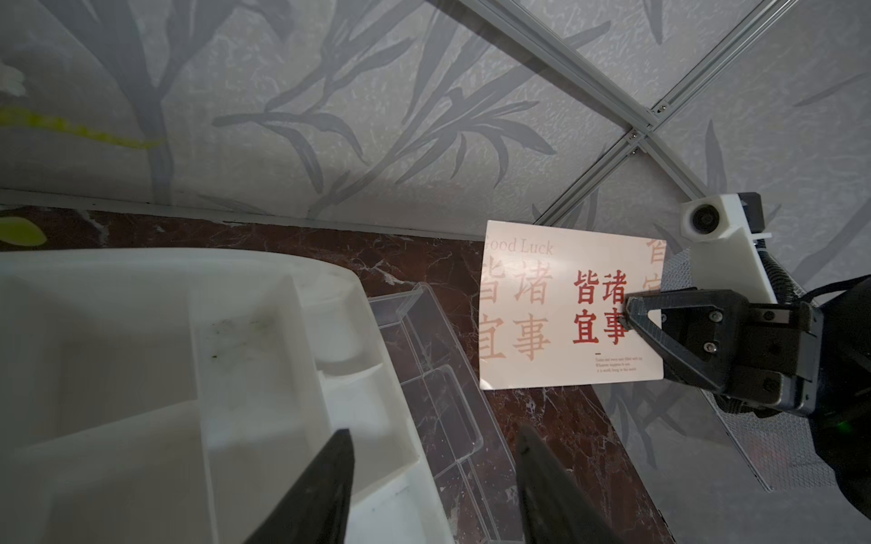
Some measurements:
[request] Which direction, left or right, do you sweep the beige postcard to get it farther from the gripper, as the camera sees it?
[reply] Right
[request] If the robot grabbed at the view's centre and missed the white organiser at <188, 367>, which way should the next attempt move, right or left?
[reply] Left
[request] Someone who gets it wrong says the beige postcard is on which side of the gripper in the camera view, left or right?
[reply] Left
